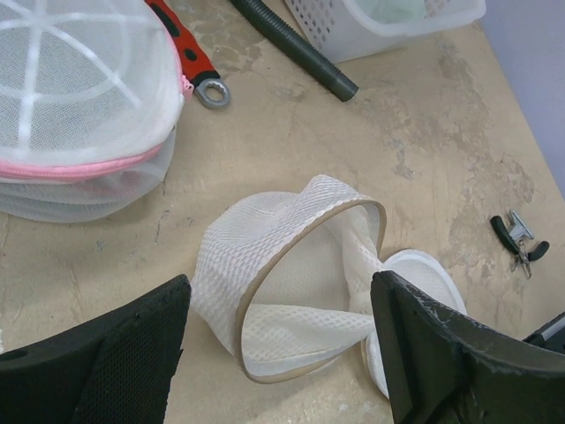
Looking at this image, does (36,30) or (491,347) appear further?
(36,30)

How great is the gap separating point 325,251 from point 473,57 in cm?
49.0

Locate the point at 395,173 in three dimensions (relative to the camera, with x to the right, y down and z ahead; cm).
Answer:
(13.9, -4.7, 45.4)

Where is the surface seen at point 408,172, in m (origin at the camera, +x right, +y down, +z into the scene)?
(0.157, -0.049, 0.465)

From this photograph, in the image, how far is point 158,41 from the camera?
0.824 ft

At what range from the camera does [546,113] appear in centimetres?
63.5

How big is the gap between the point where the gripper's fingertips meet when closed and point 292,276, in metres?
0.205

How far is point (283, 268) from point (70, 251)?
0.558ft

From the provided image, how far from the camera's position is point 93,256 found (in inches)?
11.29

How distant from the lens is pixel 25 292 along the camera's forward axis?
0.262 m

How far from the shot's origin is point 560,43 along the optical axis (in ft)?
1.972

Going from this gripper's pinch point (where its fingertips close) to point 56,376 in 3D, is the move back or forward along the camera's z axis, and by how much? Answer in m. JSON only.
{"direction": "back", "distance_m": 0.078}

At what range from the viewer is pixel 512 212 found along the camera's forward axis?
526 mm

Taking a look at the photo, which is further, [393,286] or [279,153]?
[279,153]

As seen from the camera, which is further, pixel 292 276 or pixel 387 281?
pixel 292 276

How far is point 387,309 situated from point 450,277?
0.347 metres

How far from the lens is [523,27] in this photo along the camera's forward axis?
0.643m

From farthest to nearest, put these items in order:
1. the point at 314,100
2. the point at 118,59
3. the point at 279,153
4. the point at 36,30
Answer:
the point at 314,100
the point at 279,153
the point at 118,59
the point at 36,30

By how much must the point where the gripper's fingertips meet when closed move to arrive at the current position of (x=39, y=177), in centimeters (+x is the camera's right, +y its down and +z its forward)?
(-12.0, -4.3, 4.4)

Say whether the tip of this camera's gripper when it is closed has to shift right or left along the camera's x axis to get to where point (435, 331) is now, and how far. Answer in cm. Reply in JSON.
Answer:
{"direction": "right", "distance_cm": 3.6}

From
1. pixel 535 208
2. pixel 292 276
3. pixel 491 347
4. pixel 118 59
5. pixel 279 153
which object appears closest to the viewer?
pixel 491 347

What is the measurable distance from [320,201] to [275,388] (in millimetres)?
170

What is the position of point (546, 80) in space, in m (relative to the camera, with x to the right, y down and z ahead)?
(0.459, -0.228, 0.628)

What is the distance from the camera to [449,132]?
529mm

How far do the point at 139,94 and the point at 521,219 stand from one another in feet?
1.725

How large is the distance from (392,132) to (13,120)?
1.304 ft

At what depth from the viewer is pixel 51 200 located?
22.7 cm
